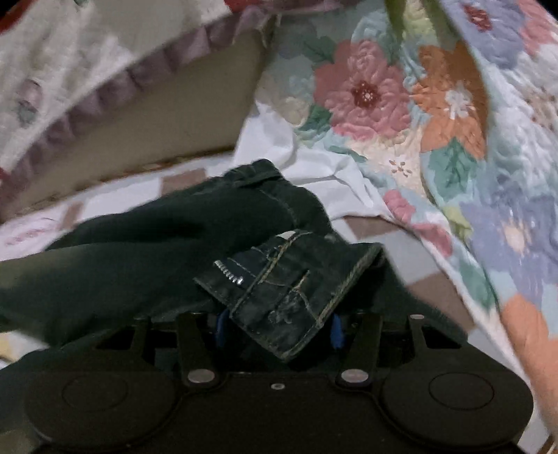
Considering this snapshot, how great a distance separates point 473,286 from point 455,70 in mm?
282

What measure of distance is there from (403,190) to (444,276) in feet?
0.36

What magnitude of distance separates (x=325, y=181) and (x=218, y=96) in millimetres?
220

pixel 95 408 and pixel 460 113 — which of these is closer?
pixel 95 408

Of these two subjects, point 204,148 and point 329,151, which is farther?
point 204,148

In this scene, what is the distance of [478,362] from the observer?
0.170 feet

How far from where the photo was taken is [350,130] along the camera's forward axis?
1.094ft

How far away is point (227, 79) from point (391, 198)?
28.8 cm

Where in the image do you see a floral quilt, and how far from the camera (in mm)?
[436, 122], 273 mm

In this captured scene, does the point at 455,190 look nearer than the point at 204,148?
Yes

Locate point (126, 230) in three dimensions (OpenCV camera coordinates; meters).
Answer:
(-0.118, -0.008, 0.180)

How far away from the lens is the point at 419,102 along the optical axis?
1.002 feet

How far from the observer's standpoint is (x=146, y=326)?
78mm

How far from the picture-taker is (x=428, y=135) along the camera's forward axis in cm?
28.4

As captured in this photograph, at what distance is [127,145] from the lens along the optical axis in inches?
14.00

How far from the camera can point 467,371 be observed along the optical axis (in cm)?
5.0

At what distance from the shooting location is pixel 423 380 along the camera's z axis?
0.05 m

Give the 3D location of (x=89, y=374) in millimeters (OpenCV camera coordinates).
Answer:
(-47, 33, 47)
